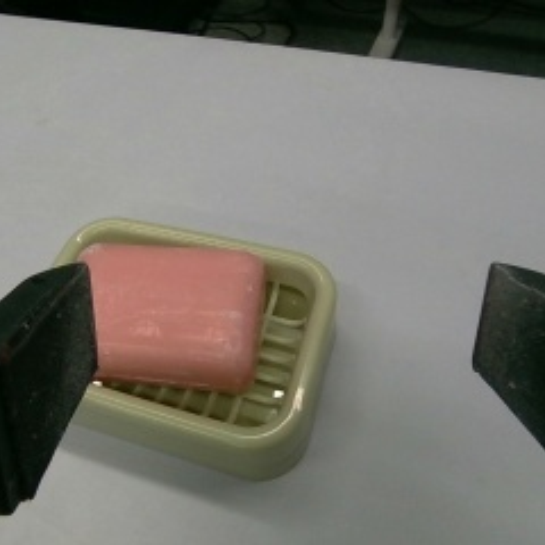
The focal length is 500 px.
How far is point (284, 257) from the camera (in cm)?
20.7
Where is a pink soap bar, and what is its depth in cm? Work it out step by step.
Position in the image: (180, 296)
Endpoints: (163, 384), (174, 248)
Size in pixels = √((174 − 163)² + (384 − 248)²) = 136 px
Actual size ≈ 5.2 cm
Depth = focal length × actual size / size in pixels = 500 × 5.2 / 136 = 19.1 cm
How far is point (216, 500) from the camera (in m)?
0.18
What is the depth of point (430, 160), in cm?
27.8
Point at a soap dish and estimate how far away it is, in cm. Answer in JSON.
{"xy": [239, 434], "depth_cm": 16.4}
